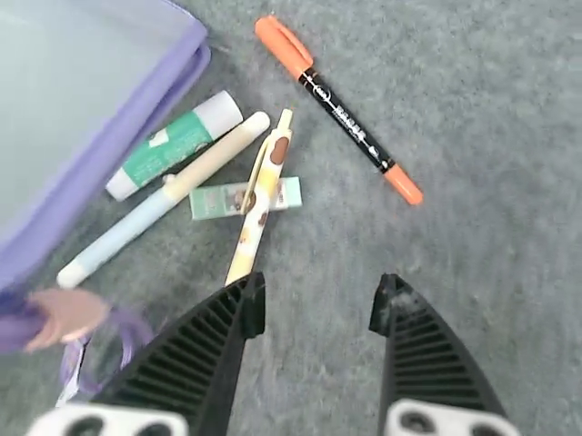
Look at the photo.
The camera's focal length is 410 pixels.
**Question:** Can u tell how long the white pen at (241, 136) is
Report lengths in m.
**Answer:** 0.142 m.

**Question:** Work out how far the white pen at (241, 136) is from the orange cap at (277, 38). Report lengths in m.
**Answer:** 0.061 m.

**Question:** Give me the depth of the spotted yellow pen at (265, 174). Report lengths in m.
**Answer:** 0.209 m.

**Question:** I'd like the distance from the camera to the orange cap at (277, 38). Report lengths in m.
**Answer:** 0.235 m.

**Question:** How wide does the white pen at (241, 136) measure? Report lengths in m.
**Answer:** 0.012 m.

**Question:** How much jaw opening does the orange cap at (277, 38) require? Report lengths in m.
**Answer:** 0.016 m.

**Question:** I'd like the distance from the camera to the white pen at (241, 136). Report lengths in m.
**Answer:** 0.228 m.

